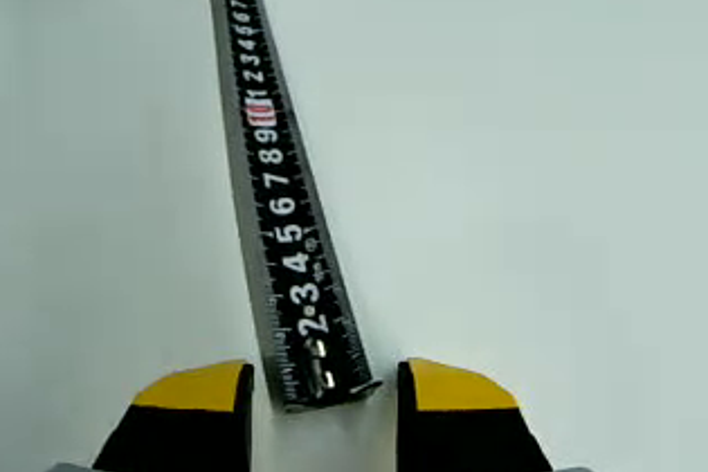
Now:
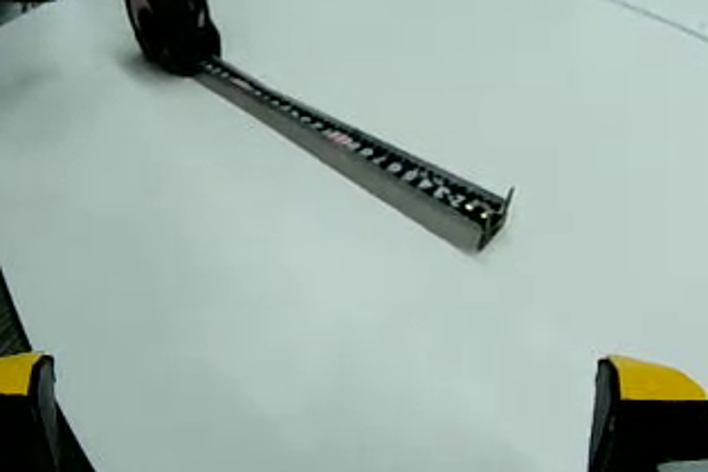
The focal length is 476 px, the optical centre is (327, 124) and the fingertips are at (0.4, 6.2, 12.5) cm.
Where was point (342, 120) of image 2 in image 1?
[292, 88]
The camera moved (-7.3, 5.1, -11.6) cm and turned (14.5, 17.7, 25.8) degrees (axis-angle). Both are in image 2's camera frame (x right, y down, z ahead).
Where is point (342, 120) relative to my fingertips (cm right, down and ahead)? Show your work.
Match in image 1: (292, 88)
Lens distortion: small
With the camera's turn undone = (292, 88) rotated by (-14.5, -17.7, -25.8) degrees = (153, 264)
Shift in x = 153 - 342 = -189 px
Pixels from centre = 153 - 327 = -174 px
Depth = (focal length * move right - pixels from centre * move ahead) / shift = (476 * (-7.3) - (-174) * (-11.6)) / (-189) = (-3474.8 - 2018.4) / (-189) = -5493.2 / (-189) = 29.1 cm
Right of the camera = (x - centre x) * depth / focal length = (342 - 327) * 29.1 / 476 = 0.9 cm
Down from the camera = (y - centre y) * depth / focal length = (120 - 124) * 29.1 / 476 = -0.2 cm
From the fingertips = (right, down, depth) - fingertips = (0.9, -0.2, 29.1) - (0.4, 6.2, 12.5) = (0.5, -6.4, 16.6) cm
Between the fingers? no
